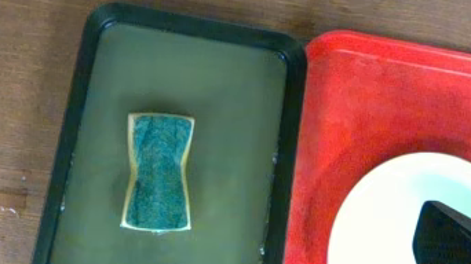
I need to line up with the sponge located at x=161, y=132. How far sideways? [inches] Answer in JSON. Positive means left.
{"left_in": 1.2}
How much more forward travel do the fingers need to be level with the sponge? [inches] Answer in JSON.
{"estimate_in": 9.2}
